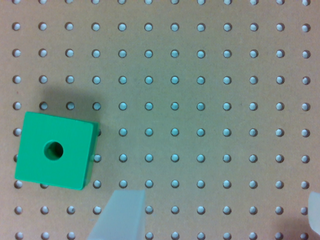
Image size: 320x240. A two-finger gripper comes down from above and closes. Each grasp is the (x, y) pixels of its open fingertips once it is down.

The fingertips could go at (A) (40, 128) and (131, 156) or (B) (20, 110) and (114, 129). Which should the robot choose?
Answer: B

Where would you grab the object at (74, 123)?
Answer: [[18, 140], [106, 155]]

